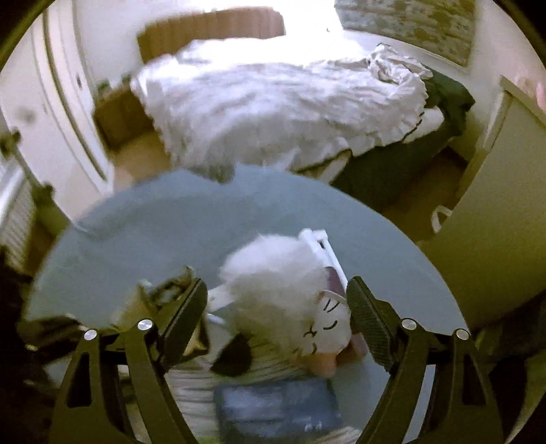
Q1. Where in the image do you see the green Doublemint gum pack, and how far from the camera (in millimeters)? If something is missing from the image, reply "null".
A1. null

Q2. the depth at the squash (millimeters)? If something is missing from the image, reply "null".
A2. null

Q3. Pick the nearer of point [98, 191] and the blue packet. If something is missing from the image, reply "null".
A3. blue packet

